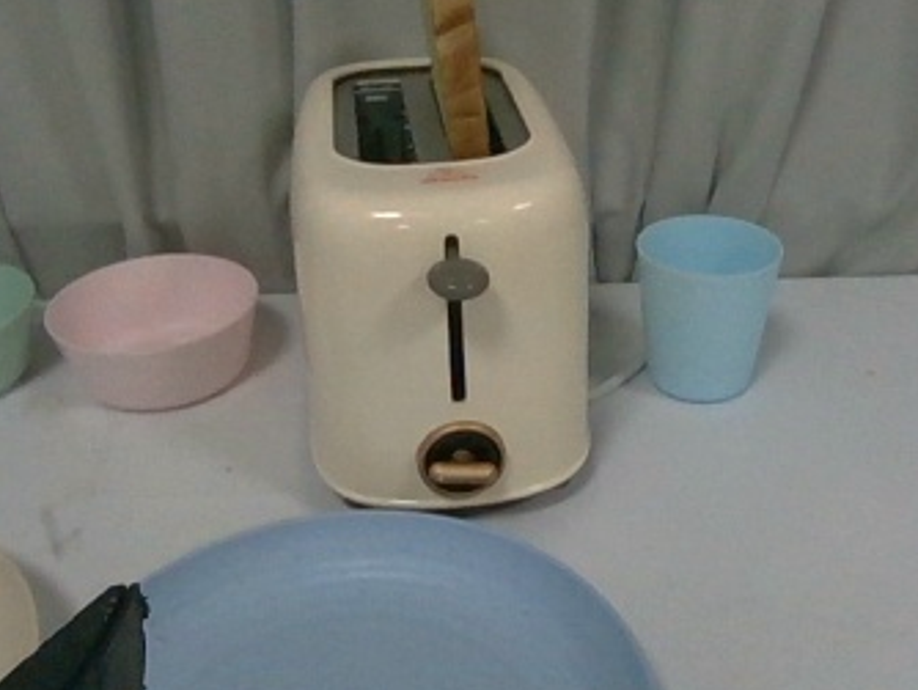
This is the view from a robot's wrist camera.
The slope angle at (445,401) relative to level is 89°.
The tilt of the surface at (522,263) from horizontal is 86°.
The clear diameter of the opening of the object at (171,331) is 11 cm.
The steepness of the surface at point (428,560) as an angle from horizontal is 44°.
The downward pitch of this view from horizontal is 30°.
